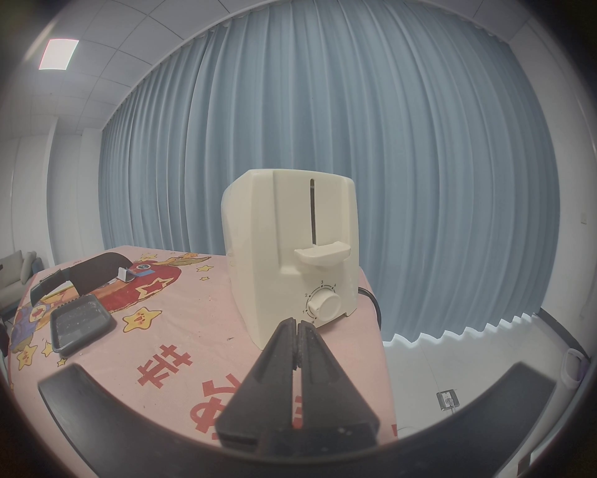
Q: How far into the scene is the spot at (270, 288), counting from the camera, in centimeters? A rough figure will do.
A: 12 cm
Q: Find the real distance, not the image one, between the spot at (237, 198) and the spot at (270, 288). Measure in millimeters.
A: 82 mm
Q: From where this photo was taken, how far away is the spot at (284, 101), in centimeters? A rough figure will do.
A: 74 cm
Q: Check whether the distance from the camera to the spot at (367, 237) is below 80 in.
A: yes
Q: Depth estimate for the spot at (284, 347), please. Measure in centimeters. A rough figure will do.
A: 6 cm
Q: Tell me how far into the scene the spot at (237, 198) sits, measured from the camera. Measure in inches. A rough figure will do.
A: 5 in
